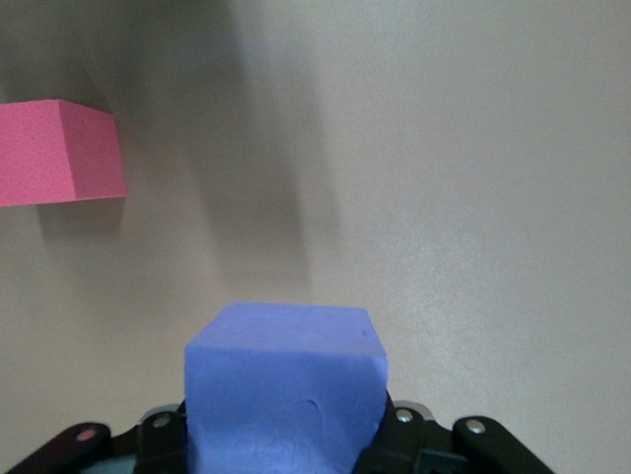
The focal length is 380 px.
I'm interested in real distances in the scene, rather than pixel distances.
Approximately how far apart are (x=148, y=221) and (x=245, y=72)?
133mm

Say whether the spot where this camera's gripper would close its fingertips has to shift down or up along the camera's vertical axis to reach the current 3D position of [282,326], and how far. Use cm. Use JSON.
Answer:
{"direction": "up", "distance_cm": 2.8}

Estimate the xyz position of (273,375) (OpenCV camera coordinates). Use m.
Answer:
(-0.013, 0.041, 0.114)

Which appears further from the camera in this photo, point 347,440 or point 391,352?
point 391,352

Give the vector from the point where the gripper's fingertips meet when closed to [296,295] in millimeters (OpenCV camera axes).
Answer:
(-6, -16, 128)

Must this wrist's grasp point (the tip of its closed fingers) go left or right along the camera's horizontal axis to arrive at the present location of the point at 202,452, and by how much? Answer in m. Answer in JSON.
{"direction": "left", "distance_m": 0.024}

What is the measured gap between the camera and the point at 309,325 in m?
0.142

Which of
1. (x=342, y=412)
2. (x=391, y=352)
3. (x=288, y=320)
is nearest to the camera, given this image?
(x=342, y=412)

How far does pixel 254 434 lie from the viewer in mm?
115

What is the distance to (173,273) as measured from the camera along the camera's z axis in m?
0.296

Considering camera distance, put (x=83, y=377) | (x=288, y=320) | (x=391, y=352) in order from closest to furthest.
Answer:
(x=288, y=320), (x=391, y=352), (x=83, y=377)

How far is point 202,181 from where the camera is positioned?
28.4 cm

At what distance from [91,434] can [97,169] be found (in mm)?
203

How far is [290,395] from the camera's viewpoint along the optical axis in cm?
11.4

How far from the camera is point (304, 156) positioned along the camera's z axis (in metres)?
0.276

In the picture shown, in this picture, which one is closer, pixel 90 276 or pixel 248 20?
pixel 248 20

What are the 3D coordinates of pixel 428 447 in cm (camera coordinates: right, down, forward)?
(3.0, 5.8, 10.4)

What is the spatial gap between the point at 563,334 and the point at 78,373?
0.386 m

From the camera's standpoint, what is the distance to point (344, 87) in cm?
26.7

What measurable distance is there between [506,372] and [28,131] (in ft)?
1.200

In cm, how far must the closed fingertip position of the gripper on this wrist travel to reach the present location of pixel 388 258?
14.2

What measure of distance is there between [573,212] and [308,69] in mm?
214

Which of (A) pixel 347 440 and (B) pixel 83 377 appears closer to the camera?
(A) pixel 347 440

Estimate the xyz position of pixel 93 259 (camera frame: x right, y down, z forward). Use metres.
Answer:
(-0.177, 0.016, 0.299)

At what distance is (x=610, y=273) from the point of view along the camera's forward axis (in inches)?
10.79

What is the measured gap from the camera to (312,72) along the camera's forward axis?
26.7cm

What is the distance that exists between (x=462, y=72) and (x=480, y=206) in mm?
94
